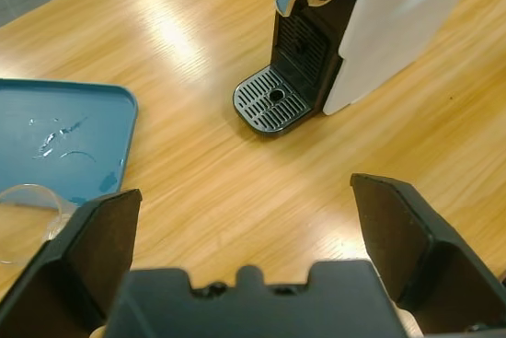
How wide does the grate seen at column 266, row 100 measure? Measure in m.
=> 0.083 m
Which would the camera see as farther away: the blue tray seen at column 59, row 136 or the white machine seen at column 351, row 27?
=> the blue tray
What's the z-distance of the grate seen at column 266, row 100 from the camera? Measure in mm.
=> 340 mm
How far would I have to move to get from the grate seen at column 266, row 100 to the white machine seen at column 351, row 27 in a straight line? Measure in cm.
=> 13.3 cm
